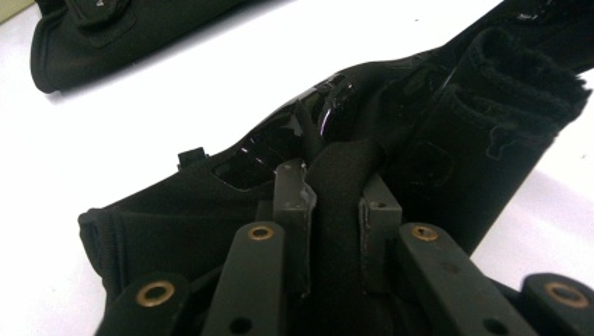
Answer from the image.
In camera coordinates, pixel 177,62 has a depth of 16.0 centimetres.
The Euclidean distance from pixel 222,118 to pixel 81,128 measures 7.2 centimetres.
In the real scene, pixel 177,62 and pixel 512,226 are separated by 16.7 centimetres, point to point.
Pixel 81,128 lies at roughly 14.9 centimetres from the camera.
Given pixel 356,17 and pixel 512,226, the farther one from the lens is pixel 356,17.
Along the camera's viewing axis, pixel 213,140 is 13.6 centimetres out.
